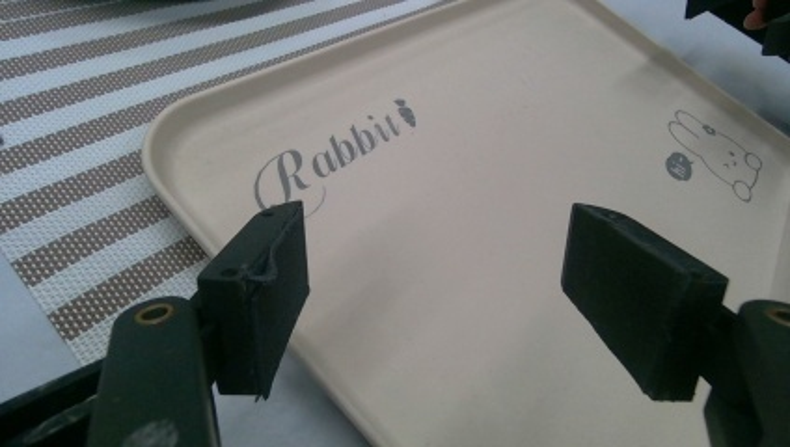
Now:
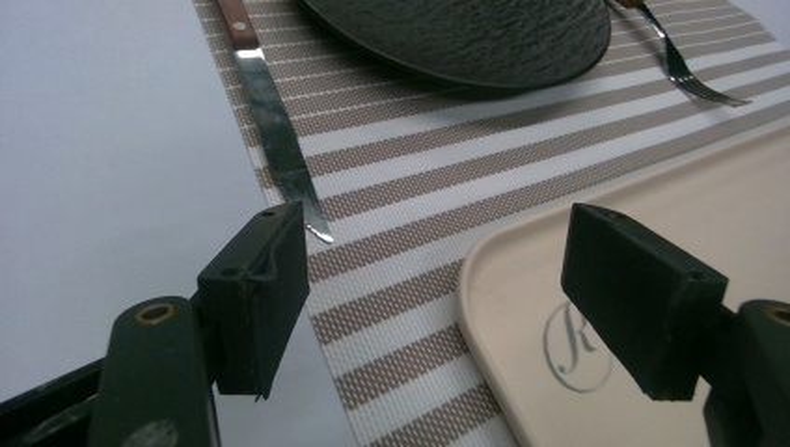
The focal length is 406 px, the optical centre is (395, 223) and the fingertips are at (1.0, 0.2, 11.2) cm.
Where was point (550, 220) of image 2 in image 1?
[260, 87]
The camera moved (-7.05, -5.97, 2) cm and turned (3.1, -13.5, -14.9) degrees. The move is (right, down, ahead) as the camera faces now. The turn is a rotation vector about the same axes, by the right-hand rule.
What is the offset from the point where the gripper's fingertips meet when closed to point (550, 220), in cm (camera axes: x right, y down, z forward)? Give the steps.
Match in image 1: (260, 87)
Lens distortion: small
Without the rotation = (260, 87) rotated by (-3.1, 13.5, 14.9) degrees = (395, 99)
Shift in x = 395 − 550 = -155 px
Pixels from centre = 395 − 395 = 0 px
Depth = (focal length × move right − pixels from centre × move ahead) ÷ shift = (406 × (-7.05) − 0 × 2) ÷ (-155) = (-2862.3 − 0) ÷ (-155) = -2862.3 ÷ (-155) = 18.5 cm
Right of the camera = (x − centre x) × depth ÷ focal length = (550 − 395) × 18.5 ÷ 406 = 7.1 cm
Down from the camera = (y − centre y) × depth ÷ focal length = (220 − 223) × 18.5 ÷ 406 = -0.1 cm
From the fingertips = (right, down, depth) − fingertips = (7.1, -0.1, 18.5) − (1.0, 0.2, 11.2) = (6.1, -0.3, 7.3) cm
Between the fingers? no
